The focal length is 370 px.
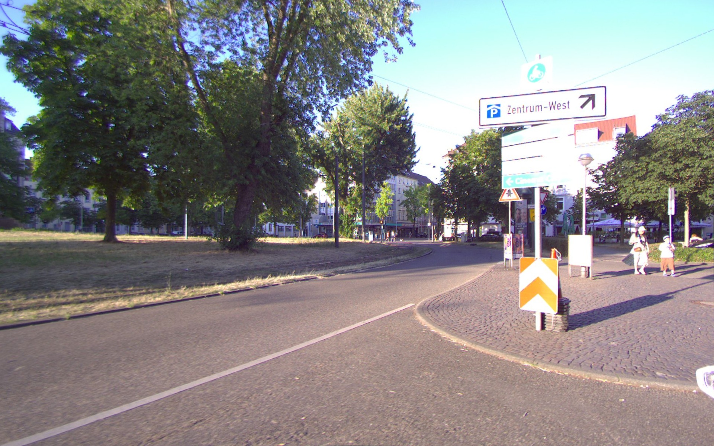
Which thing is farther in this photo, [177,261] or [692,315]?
[177,261]

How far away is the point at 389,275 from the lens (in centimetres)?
1171

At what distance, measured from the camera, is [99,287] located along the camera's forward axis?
30.6ft

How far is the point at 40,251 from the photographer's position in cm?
1476

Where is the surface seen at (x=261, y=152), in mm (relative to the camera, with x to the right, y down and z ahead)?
(-4806, -3465, 17943)

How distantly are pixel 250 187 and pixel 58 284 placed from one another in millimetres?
8638

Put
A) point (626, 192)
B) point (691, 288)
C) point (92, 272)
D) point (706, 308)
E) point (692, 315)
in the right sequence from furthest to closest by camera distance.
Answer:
point (626, 192) > point (92, 272) > point (691, 288) > point (706, 308) > point (692, 315)

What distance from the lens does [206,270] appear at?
13.0 m

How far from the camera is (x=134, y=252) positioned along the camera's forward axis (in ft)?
50.8

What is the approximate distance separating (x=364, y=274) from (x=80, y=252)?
12282 mm

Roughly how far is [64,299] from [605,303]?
1117cm

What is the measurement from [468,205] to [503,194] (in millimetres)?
34074

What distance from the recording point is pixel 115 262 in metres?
12.6

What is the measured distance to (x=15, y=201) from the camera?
160ft

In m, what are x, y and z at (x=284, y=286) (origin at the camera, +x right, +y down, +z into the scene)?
(-1.96, 1.51, 9.51)

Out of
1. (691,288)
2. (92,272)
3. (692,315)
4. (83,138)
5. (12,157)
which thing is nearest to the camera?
(692,315)

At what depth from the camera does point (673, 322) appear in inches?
230

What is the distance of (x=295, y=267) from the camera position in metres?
14.4

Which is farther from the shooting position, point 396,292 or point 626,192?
point 626,192

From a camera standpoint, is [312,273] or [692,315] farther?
[312,273]

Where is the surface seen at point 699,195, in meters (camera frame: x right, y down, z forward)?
(20.42, -1.75, 22.01)

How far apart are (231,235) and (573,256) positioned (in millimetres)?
14518

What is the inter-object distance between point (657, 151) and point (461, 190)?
28.8 m
